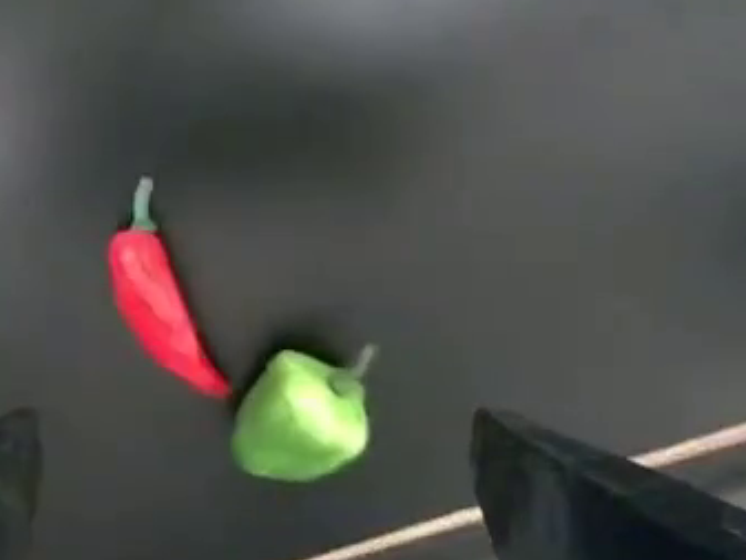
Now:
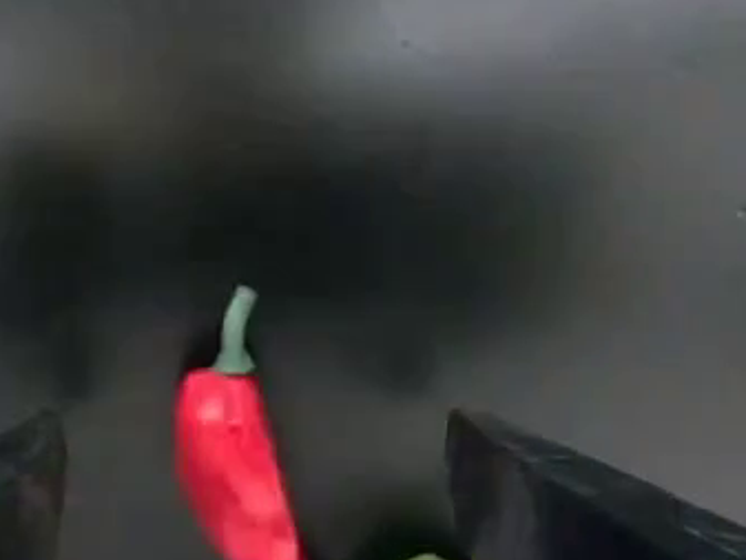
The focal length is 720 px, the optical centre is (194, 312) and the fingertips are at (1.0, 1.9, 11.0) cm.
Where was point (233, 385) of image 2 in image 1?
[144, 239]
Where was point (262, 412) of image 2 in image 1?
[165, 256]
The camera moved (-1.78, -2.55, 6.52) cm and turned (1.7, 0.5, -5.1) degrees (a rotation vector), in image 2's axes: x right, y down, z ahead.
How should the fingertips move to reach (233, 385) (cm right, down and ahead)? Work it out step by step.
In image 1: (144, 239)
Lens distortion: small
Corrected for the turn = (144, 239) rotated by (-1.7, -0.5, 5.1) degrees = (144, 256)
Disparity in y = 256 - 385 = -129 px
Pixels from centre = 256 - 312 = -56 px
Depth = (focal length * move down - pixels from centre * move ahead) / disparity = (720 * (-2.55) - (-56) * 6.52) / (-129) = (-1836 - (-365.12)) / (-129) = -1470.88 / (-129) = 11.4 cm
Right of the camera = (x - centre x) * depth / focal length = (233 - 194) * 11.4 / 720 = 0.6 cm
Down from the camera = (y - centre y) * depth / focal length = (385 - 312) * 11.4 / 720 = 1.2 cm
Offset = (right, down, depth) - fingertips = (0.6, 1.2, 11.4) - (1.0, 1.9, 11.0) = (-0.4, -0.7, 0.4) cm
Between the fingers? maybe
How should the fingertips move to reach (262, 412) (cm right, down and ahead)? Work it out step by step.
In image 1: (165, 256)
Lens distortion: small
Corrected for the turn = (165, 256) rotated by (-1.7, -0.5, 5.1) degrees = (163, 275)
Disparity in y = 275 - 412 = -137 px
Pixels from centre = 275 - 312 = -37 px
Depth = (focal length * move down - pixels from centre * move ahead) / disparity = (720 * (-2.55) - (-37) * 6.52) / (-137) = (-1836 - (-241.24)) / (-137) = -1594.76 / (-137) = 11.6 cm
Right of the camera = (x - centre x) * depth / focal length = (262 - 194) * 11.6 / 720 = 1.1 cm
Down from the camera = (y - centre y) * depth / focal length = (412 - 312) * 11.6 / 720 = 1.6 cm
Offset = (right, down, depth) - fingertips = (1.1, 1.6, 11.6) - (1.0, 1.9, 11.0) = (0.1, -0.3, 0.6) cm
Between the fingers? maybe
